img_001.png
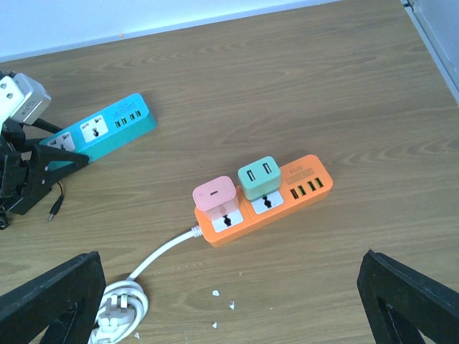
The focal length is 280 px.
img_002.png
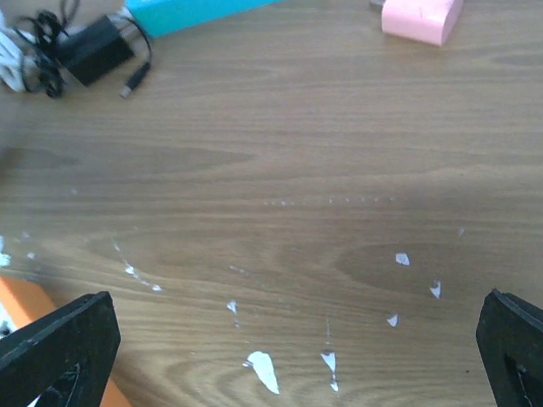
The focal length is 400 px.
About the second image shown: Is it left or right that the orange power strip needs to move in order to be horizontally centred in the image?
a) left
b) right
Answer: b)
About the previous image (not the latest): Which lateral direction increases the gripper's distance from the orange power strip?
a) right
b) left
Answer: b)
